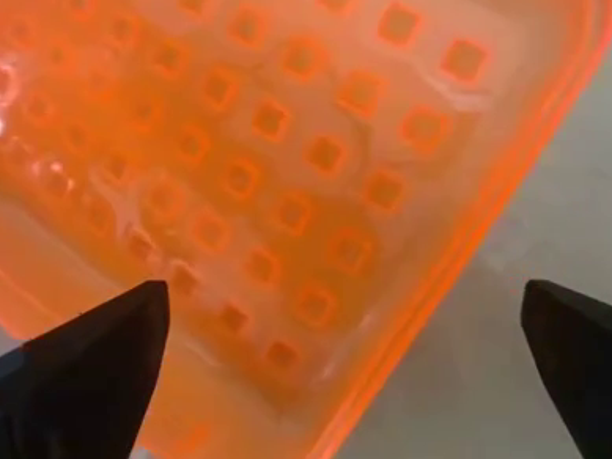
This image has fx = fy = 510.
### i need the depth for the point at (438, 414)
[millimetres]
130

### For this image, is the point at (3, 378) less than 100 mm away from the camera? Answer yes or no.
Yes

### Distance of the point at (194, 201) relative to the point at (96, 422)? [millimetres]
78

### does the point at (471, 246) exceed 64 mm in distance from the camera
Answer yes or no.
Yes

### Which one is more distant from the lens: the point at (96, 422) or the point at (73, 189)?
point at (73, 189)

